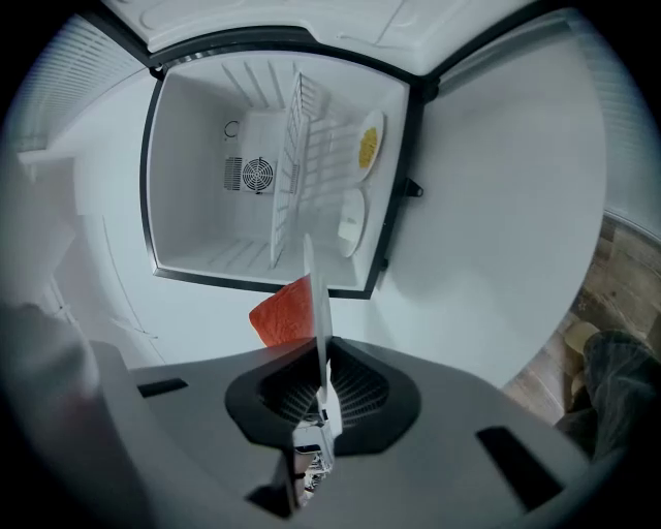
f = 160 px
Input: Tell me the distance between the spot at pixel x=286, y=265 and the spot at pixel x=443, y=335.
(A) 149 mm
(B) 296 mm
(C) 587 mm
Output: (B) 296 mm
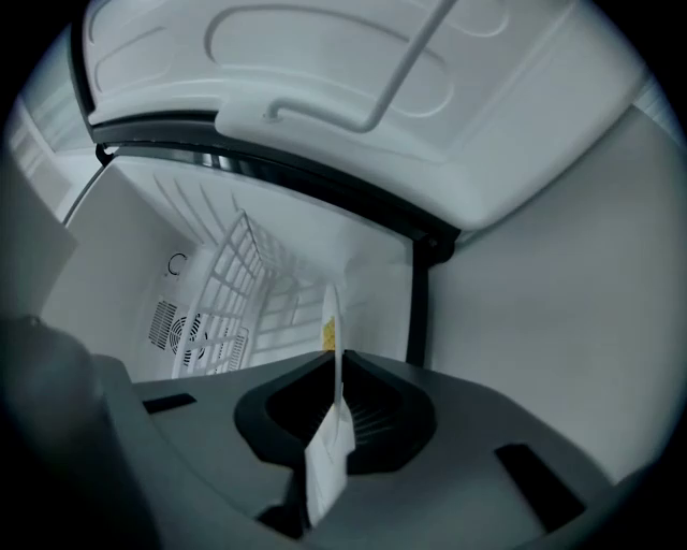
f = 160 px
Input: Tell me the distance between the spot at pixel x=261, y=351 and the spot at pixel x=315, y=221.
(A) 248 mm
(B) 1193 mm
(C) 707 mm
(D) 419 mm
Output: (A) 248 mm
